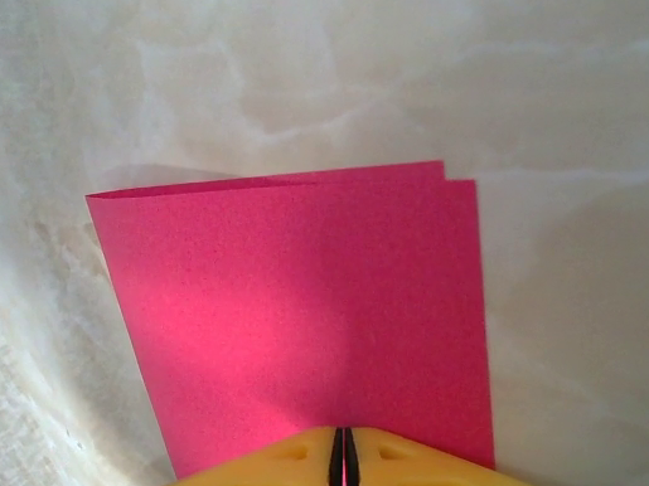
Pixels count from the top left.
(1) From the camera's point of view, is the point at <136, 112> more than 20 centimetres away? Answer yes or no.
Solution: No.
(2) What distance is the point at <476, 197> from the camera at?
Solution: Around 6 centimetres.
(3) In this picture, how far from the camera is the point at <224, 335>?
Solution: Around 10 centimetres.
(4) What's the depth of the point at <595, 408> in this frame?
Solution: Around 6 centimetres.
